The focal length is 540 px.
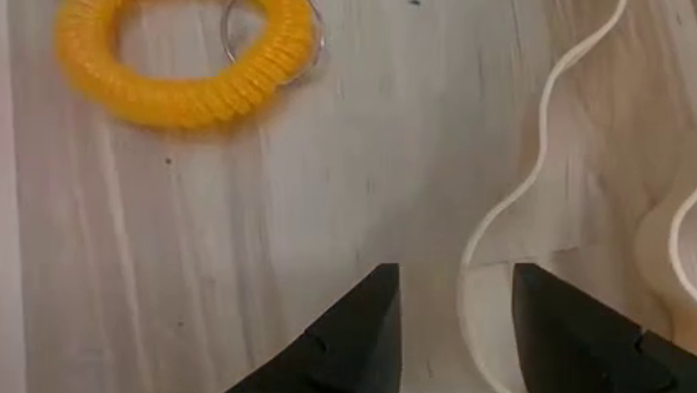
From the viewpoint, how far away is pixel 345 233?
4.98 inches

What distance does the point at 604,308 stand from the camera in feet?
0.257

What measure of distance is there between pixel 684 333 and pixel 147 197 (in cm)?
12.9

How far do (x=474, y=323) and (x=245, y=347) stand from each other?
0.169 ft

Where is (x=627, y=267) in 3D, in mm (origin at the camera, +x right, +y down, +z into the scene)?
(68, 17, 123)

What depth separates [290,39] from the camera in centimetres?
12.8

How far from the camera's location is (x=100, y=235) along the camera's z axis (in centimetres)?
12.7

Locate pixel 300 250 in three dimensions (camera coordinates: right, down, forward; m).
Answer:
(-0.011, 0.012, 0.126)

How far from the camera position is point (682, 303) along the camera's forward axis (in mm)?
116

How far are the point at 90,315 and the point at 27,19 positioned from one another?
0.237 ft

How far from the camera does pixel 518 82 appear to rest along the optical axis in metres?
0.134

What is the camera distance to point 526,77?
5.30 inches

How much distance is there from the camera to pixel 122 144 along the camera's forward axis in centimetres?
13.1

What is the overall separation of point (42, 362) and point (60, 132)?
50mm
